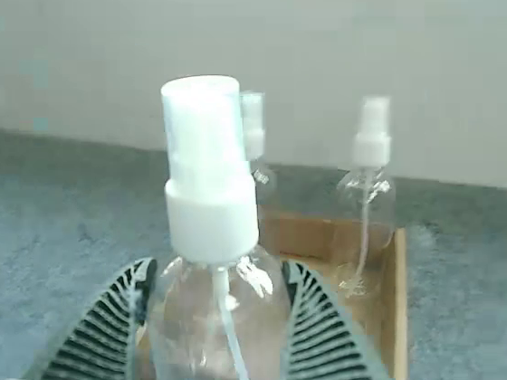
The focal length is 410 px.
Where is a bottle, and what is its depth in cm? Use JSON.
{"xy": [365, 192], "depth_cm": 27.6}
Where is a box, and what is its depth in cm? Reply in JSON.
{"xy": [303, 239], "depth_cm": 34.7}
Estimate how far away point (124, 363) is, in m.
0.088
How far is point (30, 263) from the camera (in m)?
0.378
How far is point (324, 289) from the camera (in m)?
0.105
